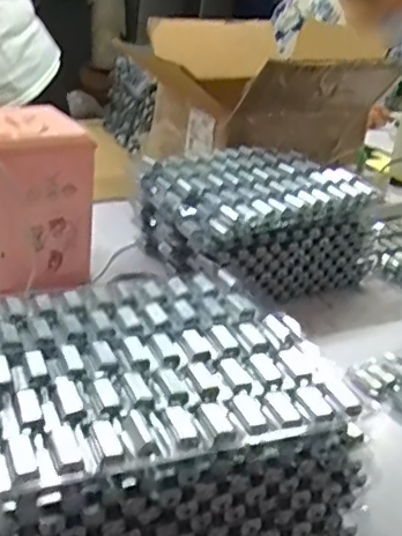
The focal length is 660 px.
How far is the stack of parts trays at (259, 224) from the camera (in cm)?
83.5
